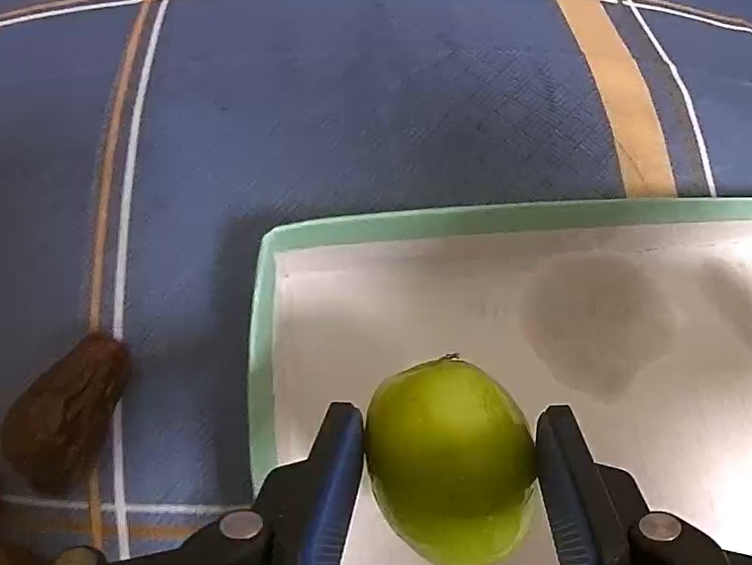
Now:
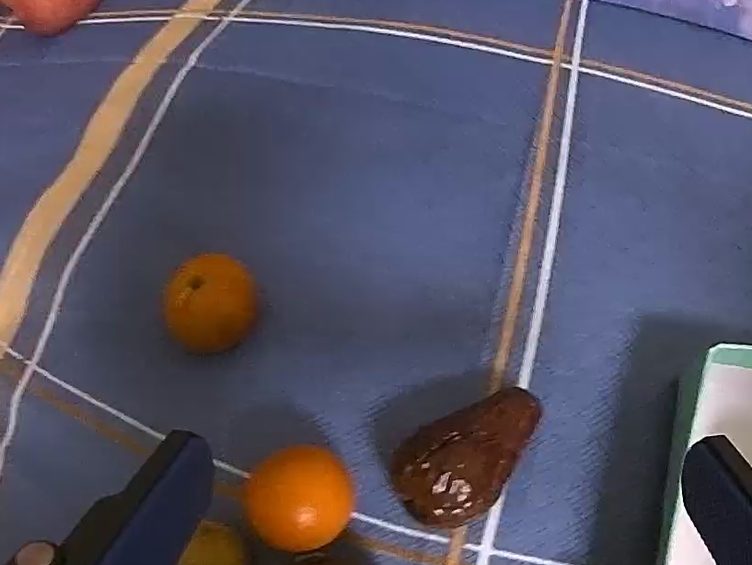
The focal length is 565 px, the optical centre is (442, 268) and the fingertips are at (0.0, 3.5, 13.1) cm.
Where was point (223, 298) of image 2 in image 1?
out of view
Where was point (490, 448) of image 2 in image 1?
[73, 397]
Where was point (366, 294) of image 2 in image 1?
out of view
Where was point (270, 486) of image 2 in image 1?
out of view
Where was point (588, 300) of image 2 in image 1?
[172, 223]
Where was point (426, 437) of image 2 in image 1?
[23, 401]
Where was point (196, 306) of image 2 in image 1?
out of view
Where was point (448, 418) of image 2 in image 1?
[41, 378]
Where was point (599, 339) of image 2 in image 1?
[189, 257]
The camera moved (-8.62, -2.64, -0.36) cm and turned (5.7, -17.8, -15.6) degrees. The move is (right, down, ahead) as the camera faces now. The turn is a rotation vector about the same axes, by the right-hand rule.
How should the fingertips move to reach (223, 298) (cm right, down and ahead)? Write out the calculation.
Same point in image 1: out of view, so can't triangulate
Depth ≈ 18.9 cm
Right of the camera ≈ -7.7 cm
Down from the camera ≈ 1.1 cm
Offset = (right, down, depth) - fingertips = (-7.7, 1.1, 18.9) - (0.0, 3.5, 13.1) = (-7.7, -2.4, 5.8) cm
If I closed now, would that point be between the fingertips? no
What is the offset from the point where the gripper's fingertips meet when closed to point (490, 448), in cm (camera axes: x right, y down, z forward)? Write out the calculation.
Same point in image 1: (73, 397)
Lens distortion: too large to triangulate
Depth ≈ 16.6 cm
Right of the camera ≈ 1.5 cm
Down from the camera ≈ 5.5 cm
Offset = (right, down, depth) - fingertips = (1.5, 5.5, 16.6) - (0.0, 3.5, 13.1) = (1.5, 2.0, 3.5) cm
If I closed now, would that point be between the fingertips? no
